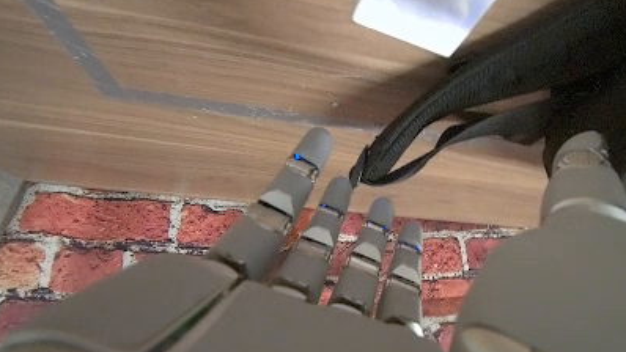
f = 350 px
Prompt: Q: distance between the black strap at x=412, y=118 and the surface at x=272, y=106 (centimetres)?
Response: Somewhere around 13.3 centimetres.

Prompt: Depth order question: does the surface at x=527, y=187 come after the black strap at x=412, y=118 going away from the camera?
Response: yes

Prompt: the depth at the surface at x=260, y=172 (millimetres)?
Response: Looks like 469 millimetres.

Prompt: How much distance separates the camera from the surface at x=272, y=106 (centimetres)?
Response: Roughly 33.5 centimetres from the viewpoint.

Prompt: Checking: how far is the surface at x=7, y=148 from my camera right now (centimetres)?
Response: About 47.8 centimetres from the camera.

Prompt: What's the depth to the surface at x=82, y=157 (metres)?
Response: 0.482 metres from the camera.

